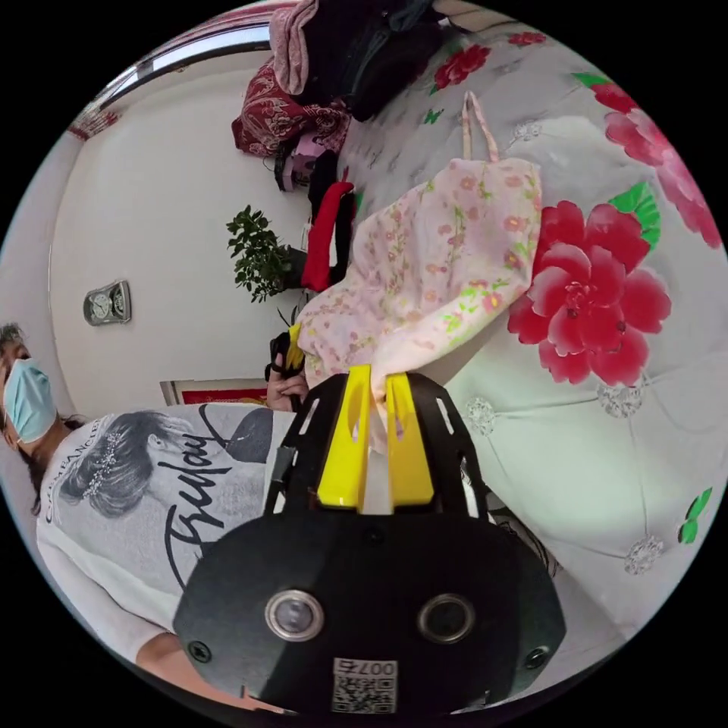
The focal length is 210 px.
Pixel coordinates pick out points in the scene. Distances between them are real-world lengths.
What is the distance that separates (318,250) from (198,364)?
1.20 meters

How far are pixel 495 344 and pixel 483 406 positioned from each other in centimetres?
4.8

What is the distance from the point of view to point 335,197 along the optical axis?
1.483ft

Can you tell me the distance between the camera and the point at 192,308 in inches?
40.06

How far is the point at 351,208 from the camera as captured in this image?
1.579 feet

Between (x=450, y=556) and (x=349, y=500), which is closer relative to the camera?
(x=450, y=556)

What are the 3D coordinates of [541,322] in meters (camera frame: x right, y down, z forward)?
(0.108, -0.030, 0.104)

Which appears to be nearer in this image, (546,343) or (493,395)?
(546,343)

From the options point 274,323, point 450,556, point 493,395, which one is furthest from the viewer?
point 274,323

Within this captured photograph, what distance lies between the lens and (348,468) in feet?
0.22

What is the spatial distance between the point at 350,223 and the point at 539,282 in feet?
1.76

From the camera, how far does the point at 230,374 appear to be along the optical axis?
1280 millimetres

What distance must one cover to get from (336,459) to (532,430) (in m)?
0.12

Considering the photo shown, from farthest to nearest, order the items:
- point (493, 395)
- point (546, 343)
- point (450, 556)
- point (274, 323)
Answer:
1. point (274, 323)
2. point (493, 395)
3. point (546, 343)
4. point (450, 556)

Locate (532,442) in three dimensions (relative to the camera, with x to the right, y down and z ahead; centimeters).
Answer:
(10.9, 4.6, 11.0)

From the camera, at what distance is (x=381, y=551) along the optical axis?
4.0 cm

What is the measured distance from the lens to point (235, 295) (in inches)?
43.09

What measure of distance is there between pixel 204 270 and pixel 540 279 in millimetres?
1473

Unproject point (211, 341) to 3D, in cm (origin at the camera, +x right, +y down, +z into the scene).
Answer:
(-98.7, -19.0, 114.7)

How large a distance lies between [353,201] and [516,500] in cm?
67.6

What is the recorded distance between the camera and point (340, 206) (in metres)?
0.48

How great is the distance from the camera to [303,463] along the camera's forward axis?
2.69 inches

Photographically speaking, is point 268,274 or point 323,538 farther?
point 268,274
